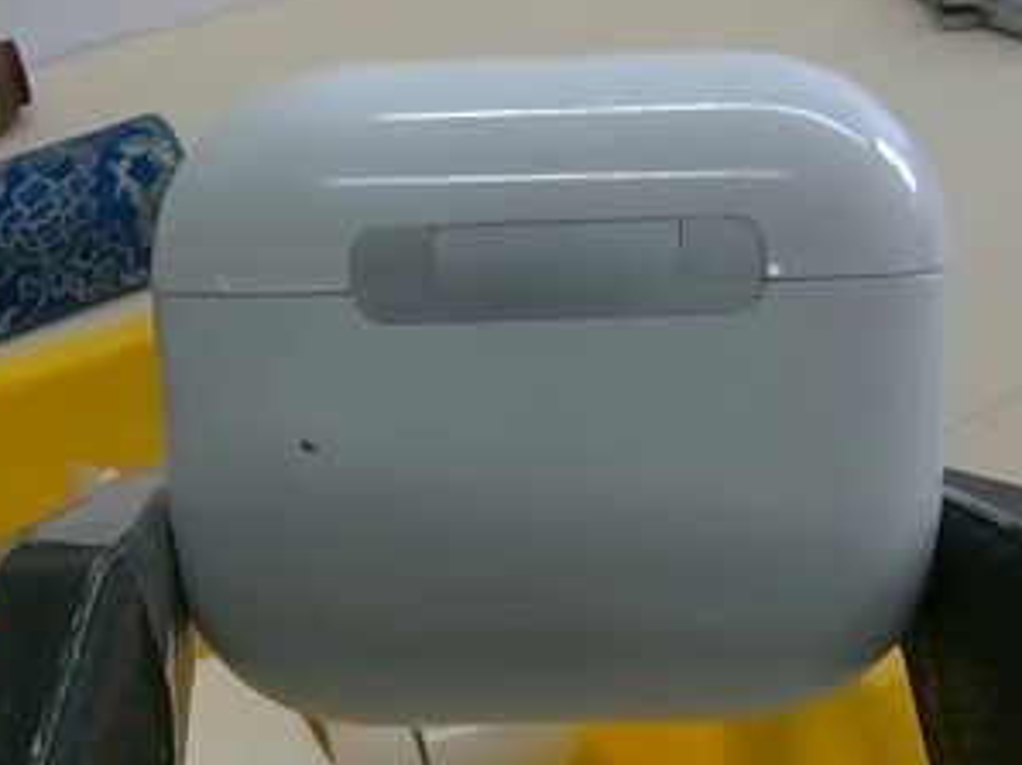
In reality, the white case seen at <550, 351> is 4.9 centimetres wide.
